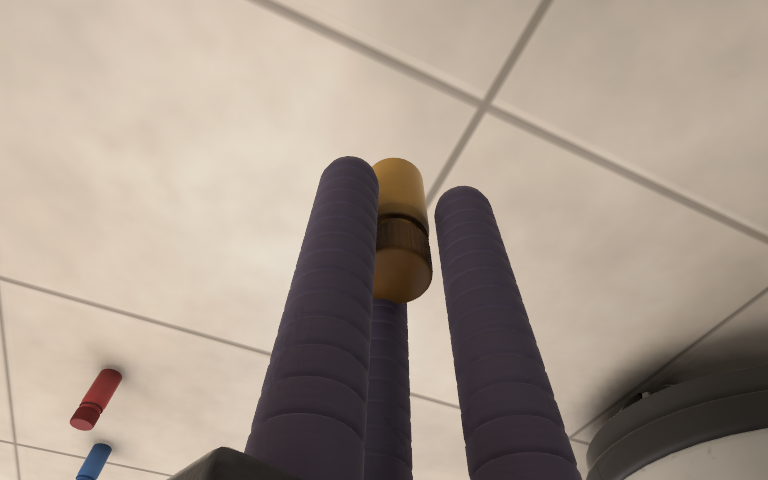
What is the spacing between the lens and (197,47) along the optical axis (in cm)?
26.2

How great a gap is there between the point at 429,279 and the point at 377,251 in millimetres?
17

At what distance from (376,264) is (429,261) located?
15mm

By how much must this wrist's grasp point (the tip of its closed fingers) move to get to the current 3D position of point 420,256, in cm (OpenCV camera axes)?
(0.5, 1.3, -2.5)

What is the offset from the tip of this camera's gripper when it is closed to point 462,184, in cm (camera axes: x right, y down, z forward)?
(5.2, -3.1, 17.4)

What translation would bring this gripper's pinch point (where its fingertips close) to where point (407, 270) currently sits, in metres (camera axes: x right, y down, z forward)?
(0.002, 0.017, -0.022)

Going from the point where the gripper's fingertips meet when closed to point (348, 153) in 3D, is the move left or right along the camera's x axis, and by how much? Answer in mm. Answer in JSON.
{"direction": "left", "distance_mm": 29}

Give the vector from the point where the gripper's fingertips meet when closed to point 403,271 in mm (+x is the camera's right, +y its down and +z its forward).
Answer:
(1, 17, -22)

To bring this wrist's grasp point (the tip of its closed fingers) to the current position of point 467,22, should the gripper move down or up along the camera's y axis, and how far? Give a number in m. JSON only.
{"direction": "up", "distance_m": 0.116}

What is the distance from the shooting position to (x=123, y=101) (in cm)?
28.2

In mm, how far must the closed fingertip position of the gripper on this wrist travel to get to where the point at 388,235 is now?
23

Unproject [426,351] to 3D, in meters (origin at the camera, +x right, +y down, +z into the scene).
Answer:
(0.041, 0.108, 0.425)

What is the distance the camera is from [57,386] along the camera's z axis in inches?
18.41

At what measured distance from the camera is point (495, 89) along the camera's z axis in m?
0.274

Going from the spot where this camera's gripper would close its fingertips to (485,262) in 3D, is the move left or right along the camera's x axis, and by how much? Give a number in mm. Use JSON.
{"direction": "right", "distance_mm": 19}

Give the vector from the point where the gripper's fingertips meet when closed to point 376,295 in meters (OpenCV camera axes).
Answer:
(-0.006, 0.025, -0.017)

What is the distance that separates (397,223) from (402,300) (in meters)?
0.022

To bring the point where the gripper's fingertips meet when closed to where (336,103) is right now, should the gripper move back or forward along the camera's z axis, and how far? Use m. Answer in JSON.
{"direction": "forward", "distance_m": 0.140}

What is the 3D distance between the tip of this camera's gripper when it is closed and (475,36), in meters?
0.167

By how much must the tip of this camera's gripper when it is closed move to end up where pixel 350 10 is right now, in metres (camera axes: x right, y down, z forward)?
(-0.023, -0.121, 0.108)
